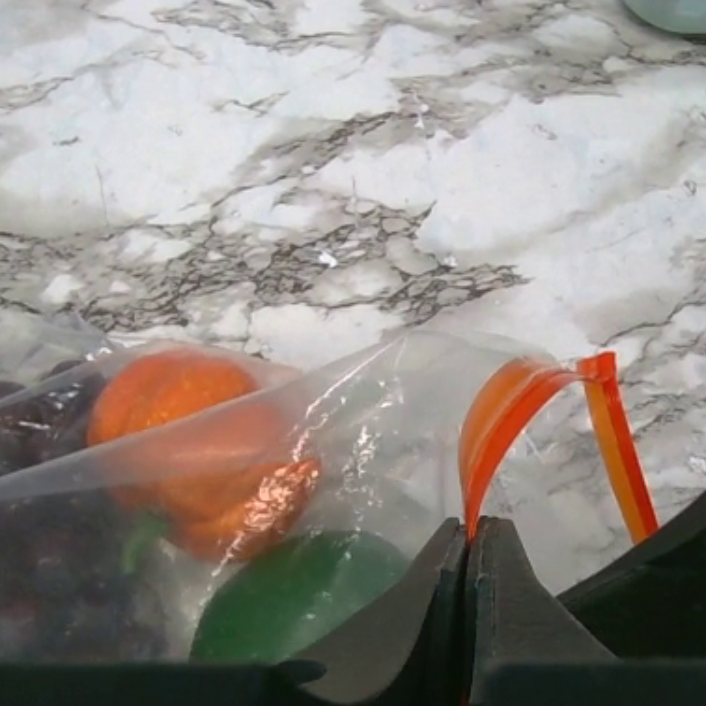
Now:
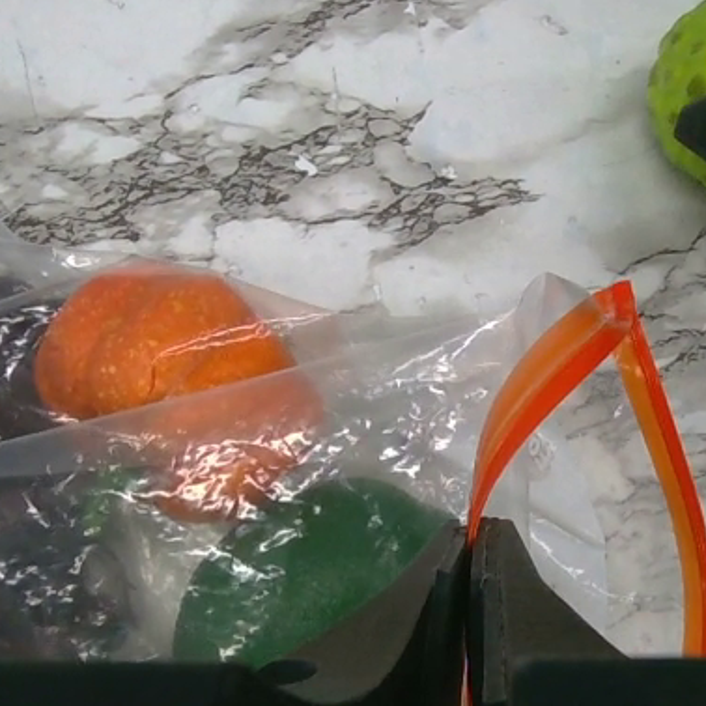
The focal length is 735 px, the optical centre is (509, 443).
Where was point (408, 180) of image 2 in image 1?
[415, 268]
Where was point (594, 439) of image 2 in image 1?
[577, 493]
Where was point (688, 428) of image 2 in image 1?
[663, 483]
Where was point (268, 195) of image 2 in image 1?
[295, 284]
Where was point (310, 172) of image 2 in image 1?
[331, 264]
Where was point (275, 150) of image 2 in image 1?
[302, 246]
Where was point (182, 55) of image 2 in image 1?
[227, 170]
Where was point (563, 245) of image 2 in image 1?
[550, 321]
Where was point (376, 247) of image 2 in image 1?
[386, 326]
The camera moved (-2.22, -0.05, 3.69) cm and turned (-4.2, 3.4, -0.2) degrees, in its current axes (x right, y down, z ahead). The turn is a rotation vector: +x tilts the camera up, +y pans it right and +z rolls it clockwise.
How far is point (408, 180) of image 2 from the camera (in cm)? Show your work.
In image 1: (415, 268)
Lens distortion: small
Without the rotation = (415, 268) rotated by (4.2, -3.4, 0.2) degrees = (369, 208)
Parallax in x = 369 - 408 = -39 px
Pixels from centre = 369 - 509 = -140 px
Depth = (focal length * move right - pixels from centre * move ahead) / parallax = (735 * (-2.22) - (-140) * 3.69) / (-39) = (-1631.7 - (-516.6)) / (-39) = -1115.1 / (-39) = 28.6 cm
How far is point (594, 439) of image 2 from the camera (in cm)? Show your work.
In image 1: (577, 493)
Lens distortion: small
Without the rotation = (577, 493) rotated by (4.2, -3.4, 0.2) degrees = (533, 439)
Parallax in x = 533 - 594 = -61 px
Pixels from centre = 533 - 509 = 24 px
Depth = (focal length * move right - pixels from centre * move ahead) / parallax = (735 * (-2.22) - 24 * 3.69) / (-61) = (-1631.7 - 88.56) / (-61) = -1720.26 / (-61) = 28.2 cm
